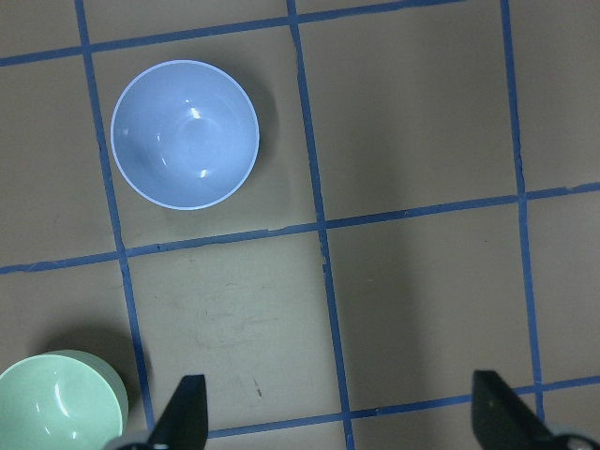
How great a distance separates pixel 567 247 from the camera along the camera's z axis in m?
0.53

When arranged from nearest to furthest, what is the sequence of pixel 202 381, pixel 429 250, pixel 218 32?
1. pixel 202 381
2. pixel 218 32
3. pixel 429 250

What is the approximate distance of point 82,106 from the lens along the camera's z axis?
0.50 m

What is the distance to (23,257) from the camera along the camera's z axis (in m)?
0.52

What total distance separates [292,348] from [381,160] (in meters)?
0.25

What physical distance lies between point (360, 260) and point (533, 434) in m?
0.42

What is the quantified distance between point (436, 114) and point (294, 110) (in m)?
0.16

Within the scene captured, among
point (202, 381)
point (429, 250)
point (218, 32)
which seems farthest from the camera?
point (429, 250)

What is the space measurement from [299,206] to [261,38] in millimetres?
194

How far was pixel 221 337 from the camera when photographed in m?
0.54

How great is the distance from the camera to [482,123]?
508 mm

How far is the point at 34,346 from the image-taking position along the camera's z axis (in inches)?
21.12

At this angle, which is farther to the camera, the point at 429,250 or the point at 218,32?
the point at 429,250

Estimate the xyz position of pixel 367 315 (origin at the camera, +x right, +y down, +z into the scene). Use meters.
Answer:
(0.073, 0.112, 0.538)

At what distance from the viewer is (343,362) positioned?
21.42 inches

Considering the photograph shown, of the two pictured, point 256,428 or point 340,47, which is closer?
point 340,47

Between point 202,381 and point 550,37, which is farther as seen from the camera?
point 550,37

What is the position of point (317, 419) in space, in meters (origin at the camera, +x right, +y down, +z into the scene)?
(0.012, 0.245, 0.549)

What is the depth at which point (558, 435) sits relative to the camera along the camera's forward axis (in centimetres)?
10.7

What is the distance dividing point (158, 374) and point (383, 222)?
333 millimetres

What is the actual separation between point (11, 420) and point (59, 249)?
19.8cm

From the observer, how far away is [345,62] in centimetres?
49.7

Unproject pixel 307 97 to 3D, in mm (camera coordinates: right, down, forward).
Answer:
(0, -145, 502)
